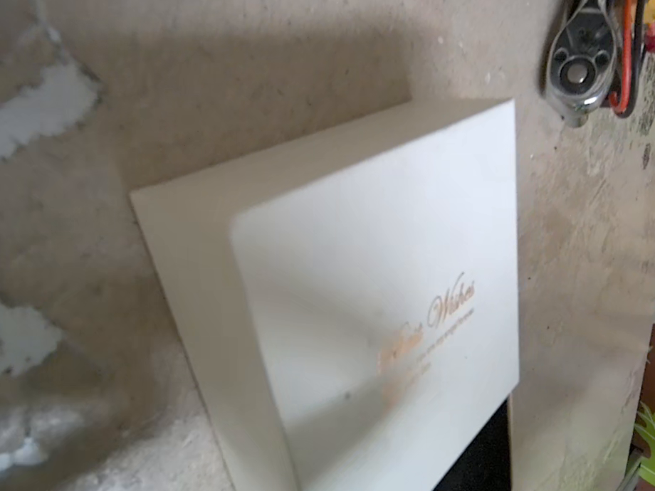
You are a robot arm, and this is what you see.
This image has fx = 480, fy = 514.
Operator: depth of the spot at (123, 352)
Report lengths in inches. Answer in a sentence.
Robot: I'd say 4.2in.
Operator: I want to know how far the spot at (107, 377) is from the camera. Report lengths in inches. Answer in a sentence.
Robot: That's 4.1in.
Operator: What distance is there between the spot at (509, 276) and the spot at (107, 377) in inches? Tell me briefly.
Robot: About 4.2in, straight-line.
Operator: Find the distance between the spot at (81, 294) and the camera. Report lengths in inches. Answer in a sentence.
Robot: It's roughly 3.9in from the lens.
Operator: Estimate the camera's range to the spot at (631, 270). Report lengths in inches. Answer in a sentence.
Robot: That's 14.3in.
